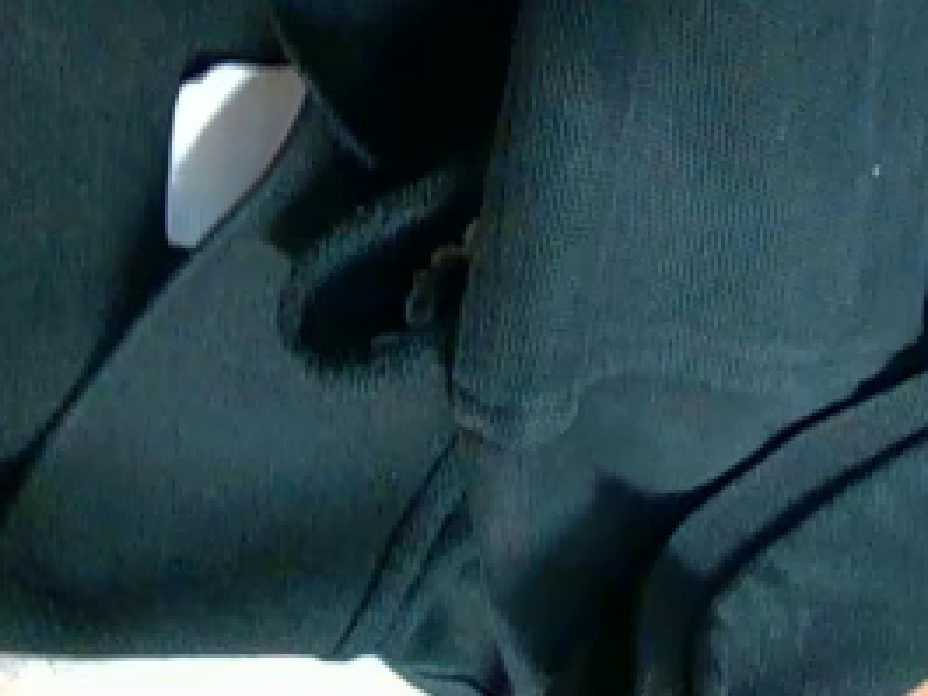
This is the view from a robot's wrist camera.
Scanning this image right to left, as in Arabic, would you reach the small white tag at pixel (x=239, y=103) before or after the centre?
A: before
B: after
B
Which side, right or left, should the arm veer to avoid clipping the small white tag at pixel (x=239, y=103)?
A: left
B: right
B
